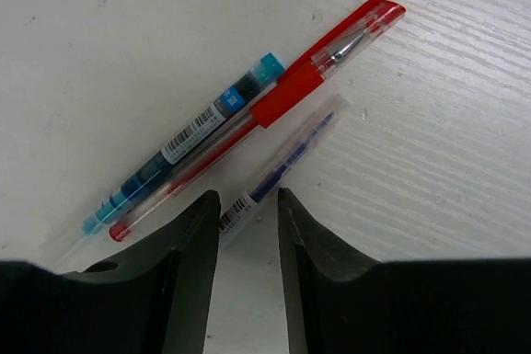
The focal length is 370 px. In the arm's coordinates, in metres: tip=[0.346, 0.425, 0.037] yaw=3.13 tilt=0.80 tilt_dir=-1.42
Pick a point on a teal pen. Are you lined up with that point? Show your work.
Teal pen: pixel (196, 133)
Spot straight below the gripper: (249, 195)
Offset right in the picture ≈ -0.019 m
Offset up in the picture ≈ 0.026 m
Picture right, in the arm's axes = (cos(yaw), sin(yaw)) = (cos(3.13), sin(3.13)) = (-1.000, 0.012)
Picture up, in the arm's axes = (-sin(yaw), cos(yaw)) = (-0.012, -1.000)
Move = offset right × picture right + offset up × picture up = -0.019 × (-1.000, 0.012) + 0.026 × (-0.012, -1.000) = (0.019, -0.026) m
New position = tip + move = (0.346, 0.425) + (0.019, -0.026) = (0.365, 0.399) m
Length of the move = √(0.019² + (-0.026)²) = 0.032 m
Lined up (within 0.02 m)? 0.032 ≥ 0.02, so no
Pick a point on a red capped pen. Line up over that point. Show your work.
Red capped pen: pixel (287, 87)
Spot straight below the gripper: (249, 195)
Offset right in the picture ≈ 0.017 m
Offset up in the picture ≈ 0.043 m
Picture right, in the arm's axes = (cos(yaw), sin(yaw)) = (cos(3.13), sin(3.13)) = (-1.000, 0.012)
Picture up, in the arm's axes = (-sin(yaw), cos(yaw)) = (-0.012, -1.000)
Move = offset right × picture right + offset up × picture up = 0.017 × (-1.000, 0.012) + 0.043 × (-0.012, -1.000) = (-0.018, -0.043) m
New position = tip + move = (0.346, 0.425) + (-0.018, -0.043) = (0.328, 0.382) m
Length of the move = √((-0.018)² + (-0.043)²) = 0.047 m
Lined up before moving (within 0.02 m)? 0.047 ≥ 0.02, so no
